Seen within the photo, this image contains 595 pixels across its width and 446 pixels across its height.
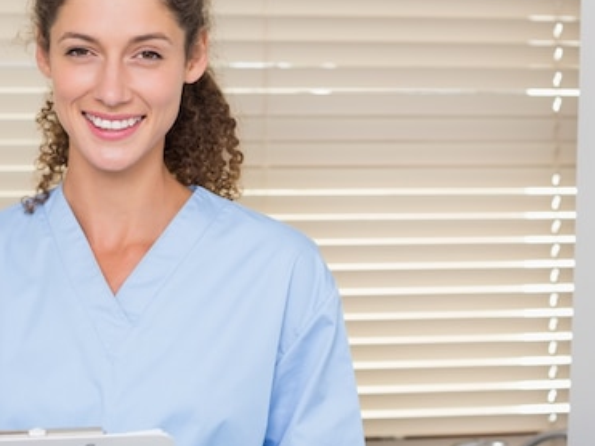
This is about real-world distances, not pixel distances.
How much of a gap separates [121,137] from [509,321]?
1125mm

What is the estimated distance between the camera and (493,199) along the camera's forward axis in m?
2.22

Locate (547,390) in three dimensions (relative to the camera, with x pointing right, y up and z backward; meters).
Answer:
(0.43, -0.29, -2.25)

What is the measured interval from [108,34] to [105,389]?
1.16ft

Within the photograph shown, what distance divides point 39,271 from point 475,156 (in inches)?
40.5

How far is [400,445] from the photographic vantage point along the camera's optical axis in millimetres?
2245

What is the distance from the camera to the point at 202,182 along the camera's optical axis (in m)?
1.49

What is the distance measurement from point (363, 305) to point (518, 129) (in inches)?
15.6

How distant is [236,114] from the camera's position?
2110mm

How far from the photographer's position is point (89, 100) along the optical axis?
1263 millimetres

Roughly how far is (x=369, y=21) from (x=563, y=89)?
350 millimetres

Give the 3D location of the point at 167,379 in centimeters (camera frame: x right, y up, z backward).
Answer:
(-13, -16, -131)

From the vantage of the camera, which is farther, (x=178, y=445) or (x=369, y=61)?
(x=369, y=61)

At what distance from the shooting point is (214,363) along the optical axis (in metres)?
1.32

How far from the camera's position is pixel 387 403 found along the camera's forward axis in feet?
7.24

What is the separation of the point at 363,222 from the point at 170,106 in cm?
92

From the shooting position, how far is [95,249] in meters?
1.40

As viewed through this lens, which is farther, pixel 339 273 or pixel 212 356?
pixel 339 273

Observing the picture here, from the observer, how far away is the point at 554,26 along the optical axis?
220 centimetres

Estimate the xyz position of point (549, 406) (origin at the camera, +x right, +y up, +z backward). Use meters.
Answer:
(0.43, -0.31, -2.25)
